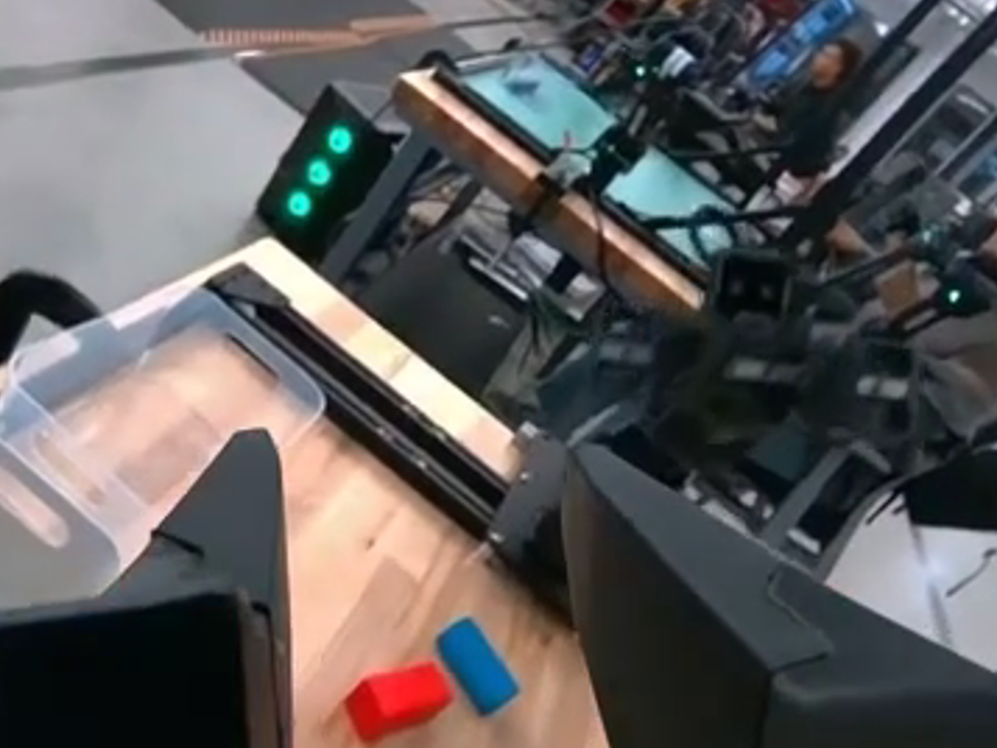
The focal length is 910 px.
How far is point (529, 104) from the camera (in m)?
2.038
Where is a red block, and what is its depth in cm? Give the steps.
Location: (400, 699)
Endpoints: (349, 716), (446, 682)
Apparent span = sqrt((446 - 349)^2 + (716 - 682)^2) = 103 px
Physical span: about 6.6 cm
Depth = focal length * physical span / apparent span = 910 * 6.6 / 103 = 58.3 cm
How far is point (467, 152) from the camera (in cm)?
175.4
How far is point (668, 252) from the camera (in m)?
1.784
